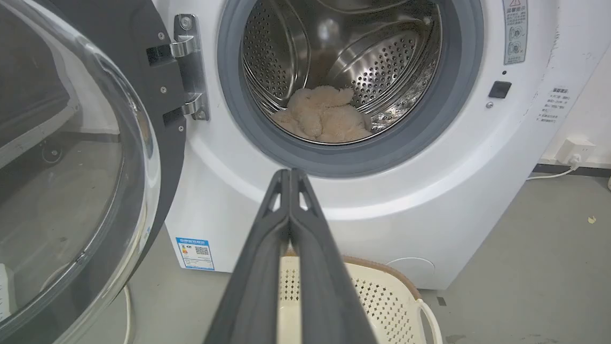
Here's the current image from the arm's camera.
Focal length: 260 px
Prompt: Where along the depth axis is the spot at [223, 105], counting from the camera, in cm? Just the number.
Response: 37.1

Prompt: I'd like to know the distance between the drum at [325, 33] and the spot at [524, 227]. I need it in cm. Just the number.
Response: 83.1

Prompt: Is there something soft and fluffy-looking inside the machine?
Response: Yes, a pale peach item.

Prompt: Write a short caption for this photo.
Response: Gripper facing an open front-loading washer

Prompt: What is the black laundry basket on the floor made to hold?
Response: The basket is cream-coloured, not black; it looks made for laundry.

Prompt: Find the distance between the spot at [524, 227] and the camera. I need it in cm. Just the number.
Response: 81.8

